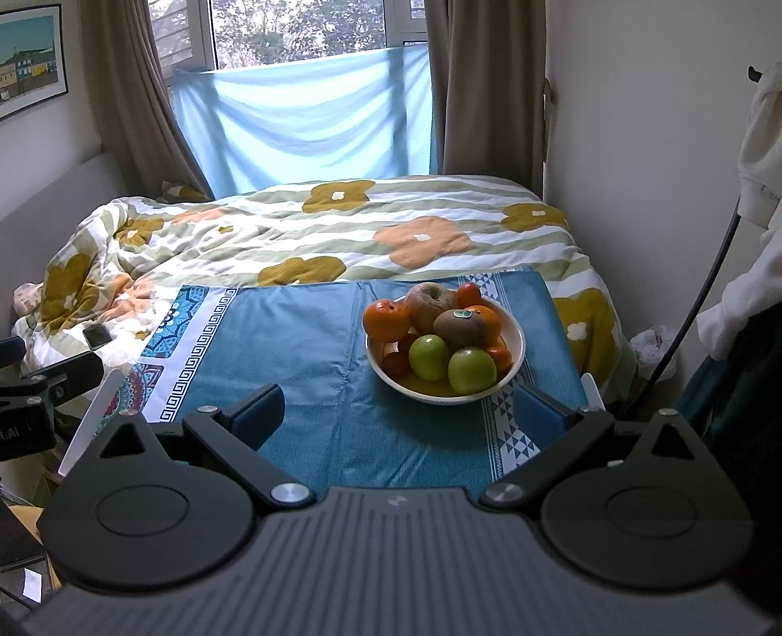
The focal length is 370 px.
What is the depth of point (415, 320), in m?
0.466
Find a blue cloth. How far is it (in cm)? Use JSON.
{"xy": [303, 343], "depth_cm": 50.9}
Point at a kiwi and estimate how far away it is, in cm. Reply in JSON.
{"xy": [460, 327], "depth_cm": 41.2}
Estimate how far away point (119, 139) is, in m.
1.371
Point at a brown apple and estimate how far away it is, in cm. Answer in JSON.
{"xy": [429, 305], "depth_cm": 46.0}
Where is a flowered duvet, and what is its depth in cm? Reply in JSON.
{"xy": [342, 230], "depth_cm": 116.5}
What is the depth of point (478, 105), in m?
1.409
